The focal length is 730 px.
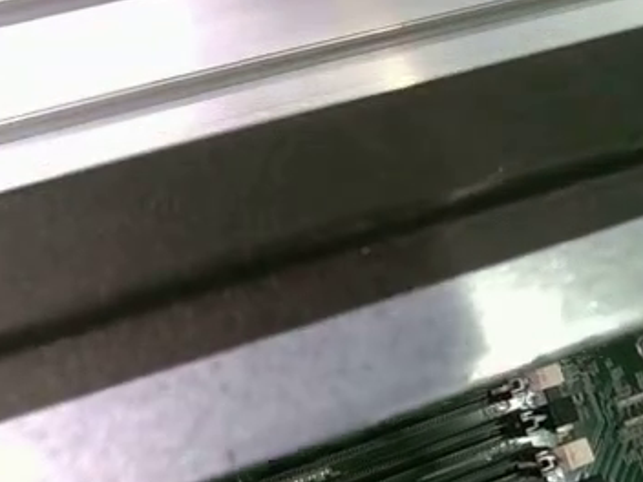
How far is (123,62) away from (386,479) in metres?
0.149

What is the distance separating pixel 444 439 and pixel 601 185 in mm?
151

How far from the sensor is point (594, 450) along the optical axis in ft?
0.626

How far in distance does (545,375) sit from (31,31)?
183 millimetres

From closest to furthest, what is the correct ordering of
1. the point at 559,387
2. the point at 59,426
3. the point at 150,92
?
the point at 59,426
the point at 559,387
the point at 150,92

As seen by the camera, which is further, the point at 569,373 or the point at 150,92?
the point at 150,92

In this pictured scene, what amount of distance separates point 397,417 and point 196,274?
1.4 cm

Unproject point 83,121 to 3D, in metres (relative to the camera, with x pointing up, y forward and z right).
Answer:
(0.036, 0.226, -0.072)

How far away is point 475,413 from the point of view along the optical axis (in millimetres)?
188

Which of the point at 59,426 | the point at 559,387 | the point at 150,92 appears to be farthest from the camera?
the point at 150,92

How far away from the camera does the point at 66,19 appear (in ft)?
0.771

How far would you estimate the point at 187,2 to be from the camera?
0.789ft

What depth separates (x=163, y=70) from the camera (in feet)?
0.765

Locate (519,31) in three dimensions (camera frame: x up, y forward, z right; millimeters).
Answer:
(70, 249, 67)

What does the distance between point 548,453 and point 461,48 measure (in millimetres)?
136

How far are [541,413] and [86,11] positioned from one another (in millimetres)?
182

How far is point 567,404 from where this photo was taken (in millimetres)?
178

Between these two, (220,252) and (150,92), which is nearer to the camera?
(220,252)

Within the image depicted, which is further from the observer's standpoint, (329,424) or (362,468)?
(362,468)

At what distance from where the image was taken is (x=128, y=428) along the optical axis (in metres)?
0.039

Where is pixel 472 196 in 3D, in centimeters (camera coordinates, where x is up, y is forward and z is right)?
(0.3, 4.3, 0.9)

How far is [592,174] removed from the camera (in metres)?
0.045

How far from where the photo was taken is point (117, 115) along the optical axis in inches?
8.95
